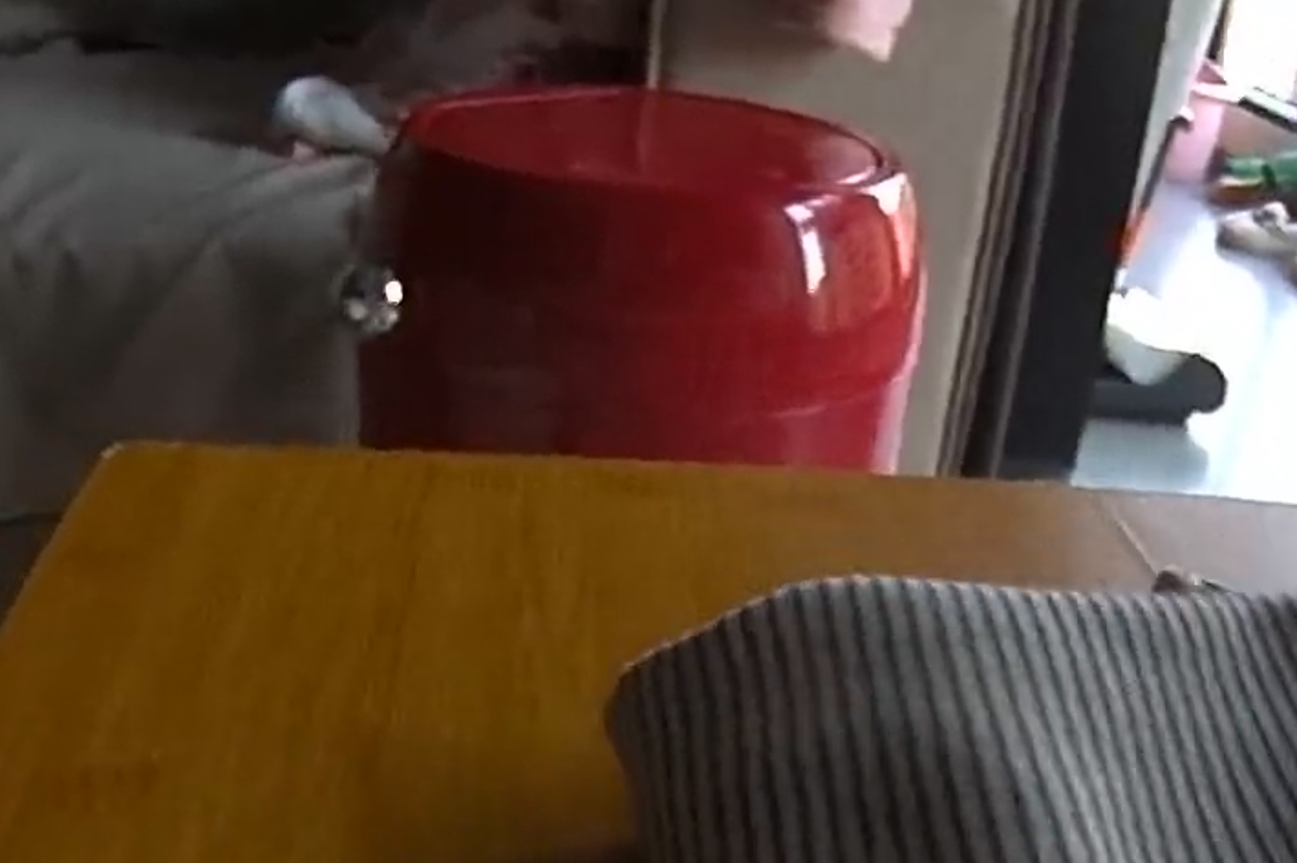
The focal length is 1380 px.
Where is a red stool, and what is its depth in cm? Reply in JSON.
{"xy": [628, 273], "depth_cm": 50.9}
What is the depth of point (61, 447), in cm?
79.2
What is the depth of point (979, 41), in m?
0.80
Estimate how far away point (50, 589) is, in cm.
27.0
